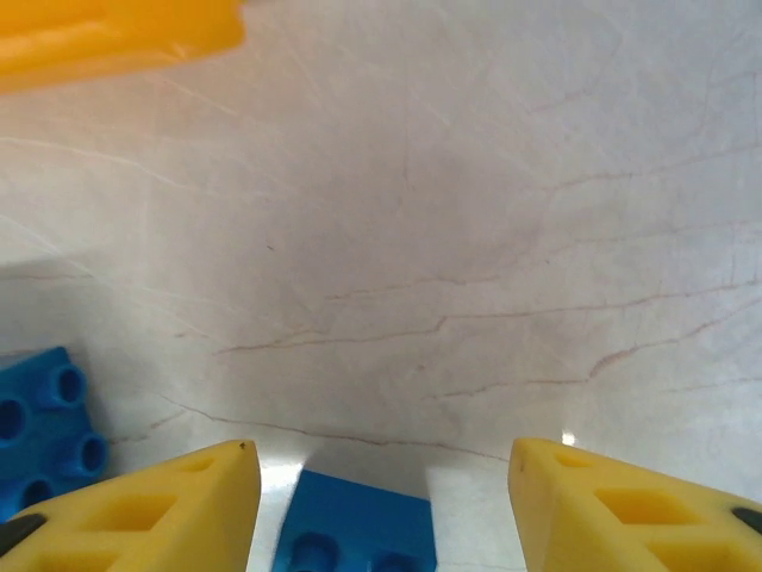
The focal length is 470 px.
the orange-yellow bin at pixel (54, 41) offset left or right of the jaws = 6.5 cm to the left
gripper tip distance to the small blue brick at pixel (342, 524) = 1.6 cm
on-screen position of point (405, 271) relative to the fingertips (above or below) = above
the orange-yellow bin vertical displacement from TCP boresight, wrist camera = 7.6 cm up
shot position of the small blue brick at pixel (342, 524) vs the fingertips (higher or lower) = lower
